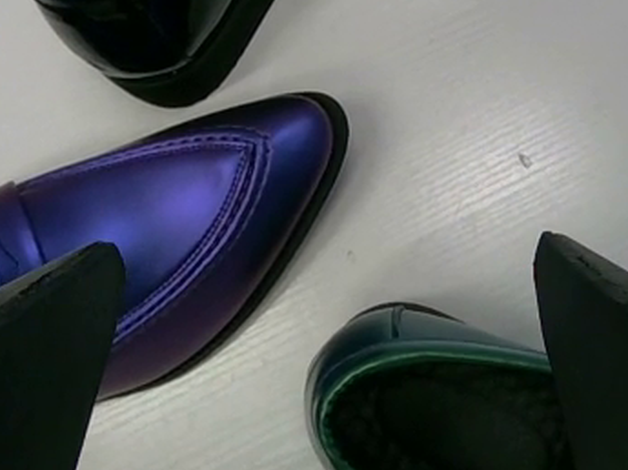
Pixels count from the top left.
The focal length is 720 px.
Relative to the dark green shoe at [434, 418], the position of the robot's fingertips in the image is higher.
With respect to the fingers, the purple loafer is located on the left.
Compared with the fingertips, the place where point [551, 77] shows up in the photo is higher.
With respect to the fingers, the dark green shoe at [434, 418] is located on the right.
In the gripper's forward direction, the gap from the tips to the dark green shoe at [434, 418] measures 0.7 inches.
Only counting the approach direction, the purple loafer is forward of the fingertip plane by 3.6 inches.
